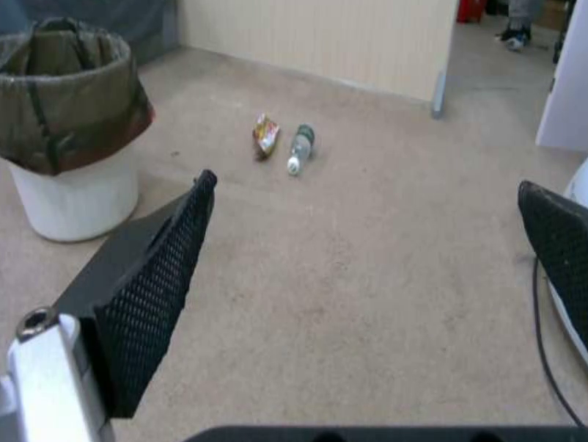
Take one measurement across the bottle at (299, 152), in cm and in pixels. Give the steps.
Actual span ≈ 15.0 cm
Opposite edges: (293, 175), (308, 124)
Span in pixels = √((308 - 293)² + (175 - 124)²) = 53 px
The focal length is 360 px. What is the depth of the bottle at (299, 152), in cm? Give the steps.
Distance from the camera = focal length × actual span / span in pixels = 360 × 15.0 / 53 = 101.9 cm
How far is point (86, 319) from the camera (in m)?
0.068
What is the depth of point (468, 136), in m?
1.372
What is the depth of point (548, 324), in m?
0.714
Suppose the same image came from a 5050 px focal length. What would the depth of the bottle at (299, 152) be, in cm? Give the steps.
Distance from the camera = focal length × actual span / span in pixels = 5050 × 15.0 / 53 = 1429.2 cm
